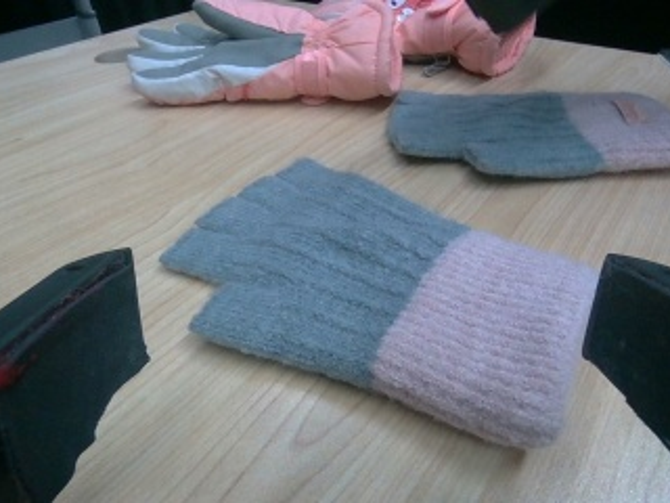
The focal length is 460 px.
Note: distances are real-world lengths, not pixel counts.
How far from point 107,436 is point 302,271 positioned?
0.08 metres

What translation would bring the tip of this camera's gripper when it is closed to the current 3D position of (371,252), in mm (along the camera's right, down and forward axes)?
(8, -7, 62)

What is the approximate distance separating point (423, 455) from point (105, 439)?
0.09 metres

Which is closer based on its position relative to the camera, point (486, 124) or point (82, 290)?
point (82, 290)

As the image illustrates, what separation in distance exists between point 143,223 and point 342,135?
5.19 inches

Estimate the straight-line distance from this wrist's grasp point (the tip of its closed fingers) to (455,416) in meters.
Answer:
0.05

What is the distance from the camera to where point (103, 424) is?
136mm

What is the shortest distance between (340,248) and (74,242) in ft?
0.41

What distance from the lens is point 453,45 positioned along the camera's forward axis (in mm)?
342

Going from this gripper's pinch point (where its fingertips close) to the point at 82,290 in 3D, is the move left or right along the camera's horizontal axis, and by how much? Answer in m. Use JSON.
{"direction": "left", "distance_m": 0.048}

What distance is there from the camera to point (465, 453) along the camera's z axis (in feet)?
0.42

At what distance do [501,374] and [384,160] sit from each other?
0.515ft

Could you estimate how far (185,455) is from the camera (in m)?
0.13

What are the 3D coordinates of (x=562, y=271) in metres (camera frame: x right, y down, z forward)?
(0.078, 0.007, 0.159)

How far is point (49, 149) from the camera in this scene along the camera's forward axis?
280 mm

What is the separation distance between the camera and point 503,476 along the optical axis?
0.12 meters

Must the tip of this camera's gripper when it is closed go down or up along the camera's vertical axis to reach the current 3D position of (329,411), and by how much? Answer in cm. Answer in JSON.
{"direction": "down", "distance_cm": 4.2}

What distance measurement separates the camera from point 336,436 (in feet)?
0.44

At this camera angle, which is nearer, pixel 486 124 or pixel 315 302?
pixel 315 302

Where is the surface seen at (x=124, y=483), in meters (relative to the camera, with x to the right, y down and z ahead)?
(-0.058, 0.064, 0.123)

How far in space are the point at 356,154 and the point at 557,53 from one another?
24.6 cm

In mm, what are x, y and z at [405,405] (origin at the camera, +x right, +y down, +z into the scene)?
(22, 48, 141)

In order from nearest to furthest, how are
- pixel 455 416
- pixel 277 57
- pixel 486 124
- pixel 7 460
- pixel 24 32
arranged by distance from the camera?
pixel 7 460, pixel 455 416, pixel 486 124, pixel 277 57, pixel 24 32

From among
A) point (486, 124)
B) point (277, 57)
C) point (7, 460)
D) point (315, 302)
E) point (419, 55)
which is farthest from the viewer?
point (419, 55)

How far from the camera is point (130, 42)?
18.15 inches

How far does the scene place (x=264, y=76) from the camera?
0.30 metres

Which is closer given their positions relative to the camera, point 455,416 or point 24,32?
point 455,416
